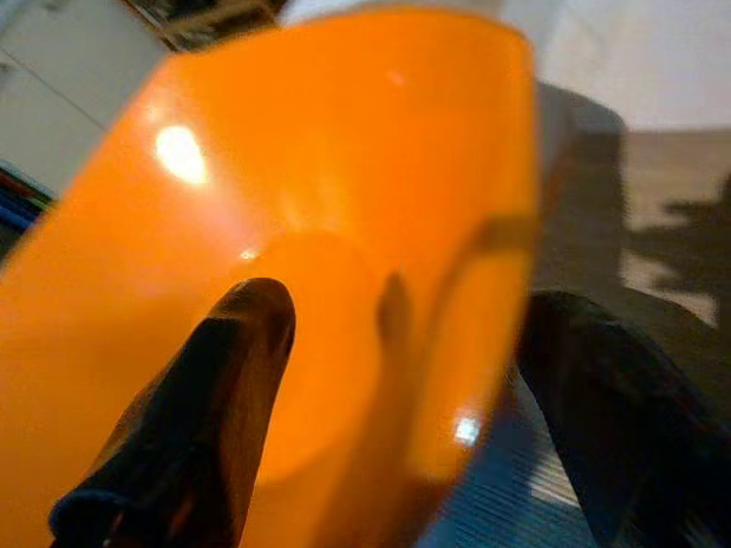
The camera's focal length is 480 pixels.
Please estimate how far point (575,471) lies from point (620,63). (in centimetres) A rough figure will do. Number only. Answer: 14
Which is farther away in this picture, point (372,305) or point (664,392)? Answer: point (372,305)
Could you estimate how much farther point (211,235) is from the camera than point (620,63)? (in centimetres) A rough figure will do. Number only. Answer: 6
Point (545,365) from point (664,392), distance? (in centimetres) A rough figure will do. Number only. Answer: 2
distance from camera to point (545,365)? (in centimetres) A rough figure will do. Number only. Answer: 9
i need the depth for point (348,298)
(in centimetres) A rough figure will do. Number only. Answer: 17
